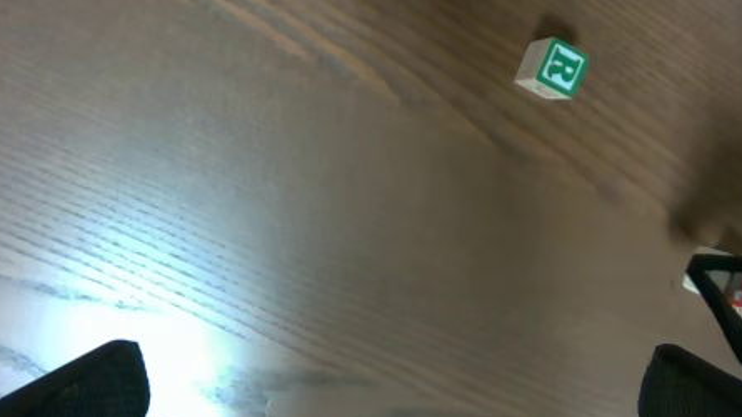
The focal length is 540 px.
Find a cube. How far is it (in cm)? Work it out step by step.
Location: (554, 69)
Endpoints: (526, 55), (581, 83)
Size in the image = sqrt((581 - 526)^2 + (83 - 55)^2) = 62 px
Actual size: about 3.9 cm
Distance = focal length * actual size / size in the image = 540 * 3.9 / 62 = 34.0 cm
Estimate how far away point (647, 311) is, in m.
0.42
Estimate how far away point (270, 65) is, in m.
0.33
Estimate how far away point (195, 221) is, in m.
0.33
